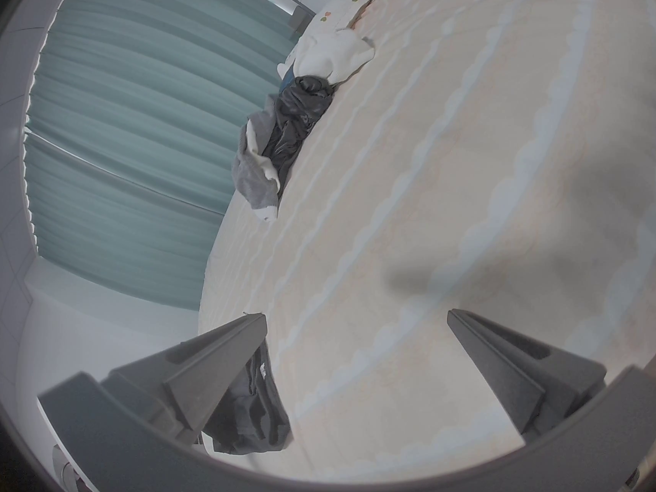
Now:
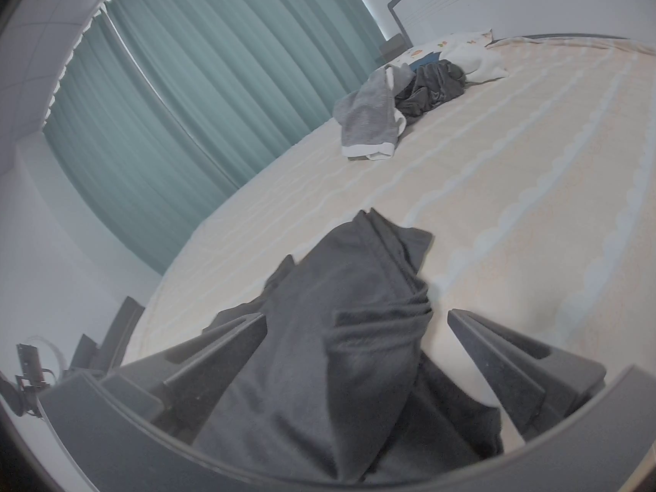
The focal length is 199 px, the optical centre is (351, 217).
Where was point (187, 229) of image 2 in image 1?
[199, 265]
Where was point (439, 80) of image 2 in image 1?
[299, 105]
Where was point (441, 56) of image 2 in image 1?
[296, 71]
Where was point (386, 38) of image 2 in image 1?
[290, 13]
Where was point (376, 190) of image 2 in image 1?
[266, 264]
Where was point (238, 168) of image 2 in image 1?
[214, 197]
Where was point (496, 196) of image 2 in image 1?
[302, 296]
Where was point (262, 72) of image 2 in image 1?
[189, 106]
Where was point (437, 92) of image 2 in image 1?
[304, 115]
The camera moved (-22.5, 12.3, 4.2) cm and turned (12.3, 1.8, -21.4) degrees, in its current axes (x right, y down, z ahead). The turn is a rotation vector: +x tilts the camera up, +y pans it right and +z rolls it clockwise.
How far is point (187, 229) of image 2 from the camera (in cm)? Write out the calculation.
Same point in image 1: (199, 265)
Lens distortion: too large to triangulate
Depth by eye ≈ 162.4 cm
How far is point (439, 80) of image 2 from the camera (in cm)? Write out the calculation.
Same point in image 1: (299, 105)
Lens distortion: too large to triangulate
Depth by eye ≈ 34.6 cm
